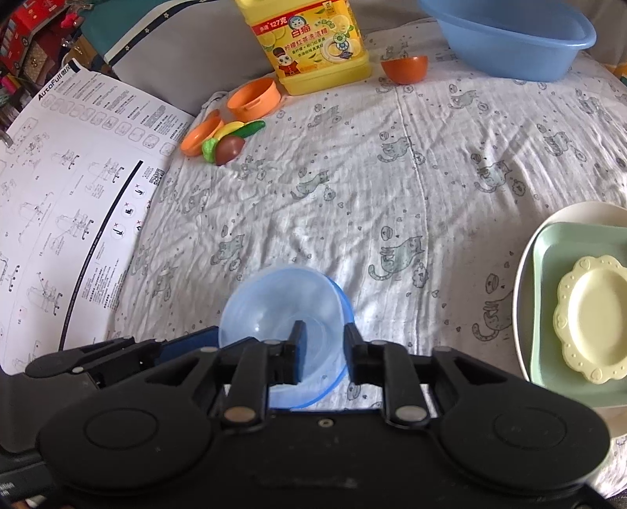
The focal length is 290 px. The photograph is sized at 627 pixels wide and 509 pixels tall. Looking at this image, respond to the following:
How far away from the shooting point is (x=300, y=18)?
0.300m

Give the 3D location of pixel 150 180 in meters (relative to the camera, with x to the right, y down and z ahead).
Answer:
(-0.366, -0.164, 0.519)

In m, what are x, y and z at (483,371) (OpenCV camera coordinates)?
(0.046, 0.033, 0.070)

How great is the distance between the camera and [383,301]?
22.6cm

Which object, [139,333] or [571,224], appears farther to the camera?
[139,333]

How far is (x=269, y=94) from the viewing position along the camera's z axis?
41.2 centimetres

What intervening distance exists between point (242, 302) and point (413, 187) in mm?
188

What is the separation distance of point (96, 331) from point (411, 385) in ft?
1.745

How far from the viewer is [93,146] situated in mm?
455

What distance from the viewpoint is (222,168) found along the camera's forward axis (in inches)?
15.82

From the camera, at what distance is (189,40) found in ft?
1.494

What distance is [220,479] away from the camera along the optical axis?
3.7cm

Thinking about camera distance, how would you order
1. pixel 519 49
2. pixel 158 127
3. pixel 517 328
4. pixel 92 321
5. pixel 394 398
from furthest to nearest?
1. pixel 158 127
2. pixel 92 321
3. pixel 519 49
4. pixel 517 328
5. pixel 394 398

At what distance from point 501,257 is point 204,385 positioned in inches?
8.77

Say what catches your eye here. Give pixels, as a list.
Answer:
- clear bowl (274,309)
- printed instruction sheet (66,183)

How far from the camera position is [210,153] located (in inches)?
16.05

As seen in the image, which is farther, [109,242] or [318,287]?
[109,242]

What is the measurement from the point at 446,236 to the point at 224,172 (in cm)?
31.2
